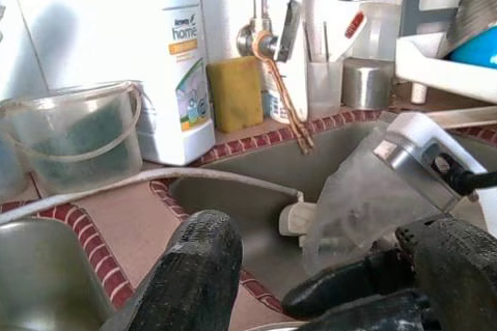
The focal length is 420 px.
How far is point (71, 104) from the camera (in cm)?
37.1
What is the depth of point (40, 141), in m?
0.369
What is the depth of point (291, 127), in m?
0.587
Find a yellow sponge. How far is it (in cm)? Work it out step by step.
Position in the image: (236, 76)
Endpoints: (231, 59), (241, 127)
Apparent span = √((241 - 231)² + (127 - 59)²) = 69 px
Real span ≈ 8.9 cm
Depth = focal length · real span / apparent span = 420 · 8.9 / 69 = 54.2 cm
